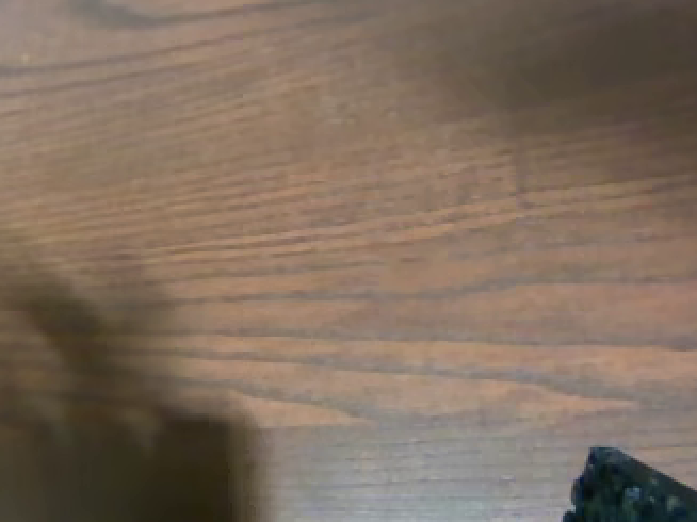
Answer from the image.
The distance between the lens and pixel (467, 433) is 29.5cm.
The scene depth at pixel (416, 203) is 31.9cm.
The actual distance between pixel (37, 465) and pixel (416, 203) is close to 23.9cm.
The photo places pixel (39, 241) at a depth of 37.1cm.
